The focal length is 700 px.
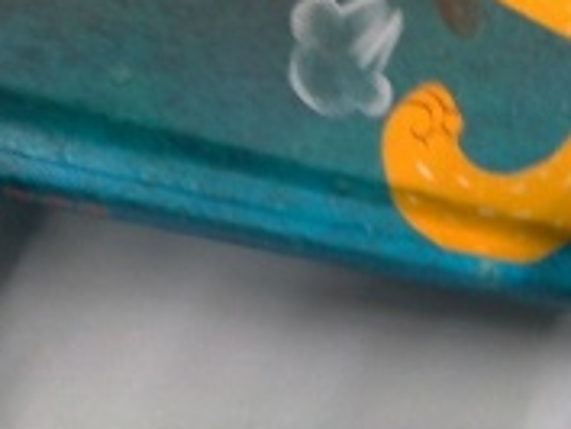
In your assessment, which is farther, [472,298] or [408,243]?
[472,298]

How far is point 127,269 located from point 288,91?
35 millimetres

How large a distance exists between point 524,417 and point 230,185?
5.8 centimetres

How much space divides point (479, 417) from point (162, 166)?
2.34 inches

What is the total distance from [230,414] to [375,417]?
21 millimetres

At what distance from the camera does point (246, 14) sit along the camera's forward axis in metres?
0.09

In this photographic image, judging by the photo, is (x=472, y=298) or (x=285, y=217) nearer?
(x=285, y=217)

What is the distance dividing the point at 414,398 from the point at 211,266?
0.116 ft

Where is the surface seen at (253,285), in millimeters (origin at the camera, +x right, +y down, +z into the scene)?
(-5, 10, 104)

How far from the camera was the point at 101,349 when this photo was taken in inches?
3.78

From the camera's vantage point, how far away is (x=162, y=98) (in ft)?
0.28

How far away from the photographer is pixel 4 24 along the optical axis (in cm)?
8.3

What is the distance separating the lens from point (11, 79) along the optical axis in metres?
0.08

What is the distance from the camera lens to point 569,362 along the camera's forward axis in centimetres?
11.1

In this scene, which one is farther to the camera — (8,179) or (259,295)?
(259,295)

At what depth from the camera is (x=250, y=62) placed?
0.296 ft

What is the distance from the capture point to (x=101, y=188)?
0.08 m

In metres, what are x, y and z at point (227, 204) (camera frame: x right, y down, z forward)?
(-0.007, -0.001, 0.084)

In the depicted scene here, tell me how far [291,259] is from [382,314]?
1.6 cm

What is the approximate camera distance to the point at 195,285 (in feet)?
0.34

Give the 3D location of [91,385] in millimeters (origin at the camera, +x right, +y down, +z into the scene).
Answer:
(-26, 23, 94)
